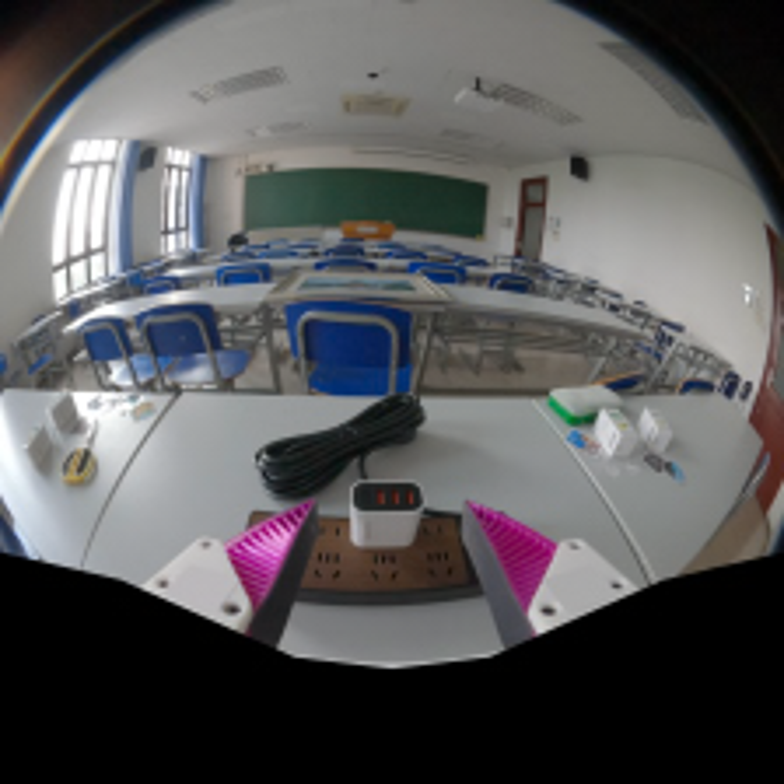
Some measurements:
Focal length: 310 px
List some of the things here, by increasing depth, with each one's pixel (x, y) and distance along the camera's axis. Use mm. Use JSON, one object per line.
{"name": "coiled black cable", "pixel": [302, 463], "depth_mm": 281}
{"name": "white box", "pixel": [614, 432], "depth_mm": 363}
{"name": "blue chair", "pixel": [180, 330], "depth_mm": 872}
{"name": "blue chair", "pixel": [341, 348], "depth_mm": 902}
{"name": "blue chair", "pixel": [162, 285], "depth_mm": 1457}
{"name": "blue chair", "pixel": [253, 271], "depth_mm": 1689}
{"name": "blue chair", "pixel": [442, 274], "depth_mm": 1799}
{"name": "blue chair", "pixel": [502, 281], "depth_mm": 1861}
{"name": "black wall speaker", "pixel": [579, 166], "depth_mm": 3215}
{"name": "blue curtain", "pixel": [197, 201], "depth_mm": 4438}
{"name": "orange wooden podium", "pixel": [351, 229], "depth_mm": 4865}
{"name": "brown door", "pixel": [533, 190], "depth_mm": 5009}
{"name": "green chalkboard", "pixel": [313, 197], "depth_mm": 5489}

